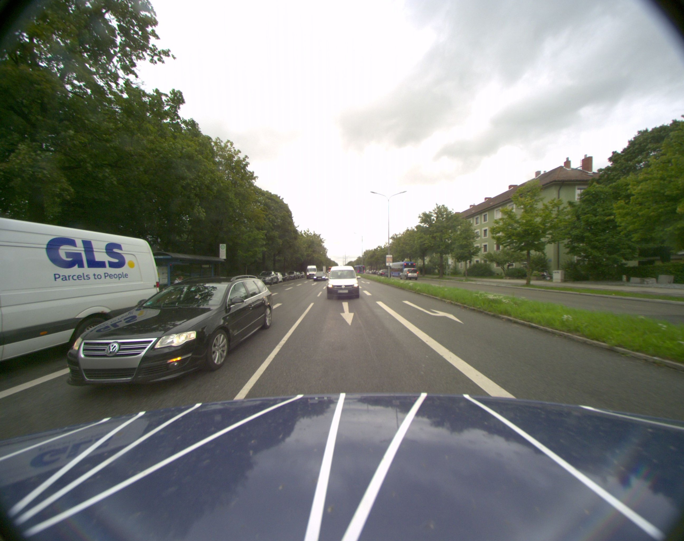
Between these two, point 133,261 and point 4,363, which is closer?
point 4,363

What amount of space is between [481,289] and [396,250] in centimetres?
4184

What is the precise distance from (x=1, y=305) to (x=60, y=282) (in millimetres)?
867

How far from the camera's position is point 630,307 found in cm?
1115

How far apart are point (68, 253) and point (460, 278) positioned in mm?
41441

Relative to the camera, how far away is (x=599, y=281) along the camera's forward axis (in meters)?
21.4

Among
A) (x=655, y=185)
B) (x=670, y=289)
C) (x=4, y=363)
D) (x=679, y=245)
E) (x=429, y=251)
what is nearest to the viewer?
(x=4, y=363)

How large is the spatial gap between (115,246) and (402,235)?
5359 cm

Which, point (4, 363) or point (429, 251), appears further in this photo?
point (429, 251)

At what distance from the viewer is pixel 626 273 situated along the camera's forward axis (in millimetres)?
21200

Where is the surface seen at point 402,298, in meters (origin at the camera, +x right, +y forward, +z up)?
(3.31, 13.57, -1.42)

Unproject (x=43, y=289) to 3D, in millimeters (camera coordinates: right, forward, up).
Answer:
(-5356, 4295, -285)

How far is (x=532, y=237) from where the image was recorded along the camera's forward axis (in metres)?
20.2

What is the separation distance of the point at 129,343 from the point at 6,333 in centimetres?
253

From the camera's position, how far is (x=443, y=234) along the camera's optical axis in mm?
36872

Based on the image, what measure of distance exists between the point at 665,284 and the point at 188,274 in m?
42.3

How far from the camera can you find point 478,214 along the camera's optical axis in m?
48.3

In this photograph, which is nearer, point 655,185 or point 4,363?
point 4,363

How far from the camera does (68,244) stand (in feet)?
15.8

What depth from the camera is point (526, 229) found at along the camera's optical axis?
18775 millimetres

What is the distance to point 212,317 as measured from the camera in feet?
13.5

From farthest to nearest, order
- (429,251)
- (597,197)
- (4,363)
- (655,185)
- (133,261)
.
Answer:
(429,251), (597,197), (655,185), (133,261), (4,363)

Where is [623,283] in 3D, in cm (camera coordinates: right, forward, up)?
(2208, 1891, -78)
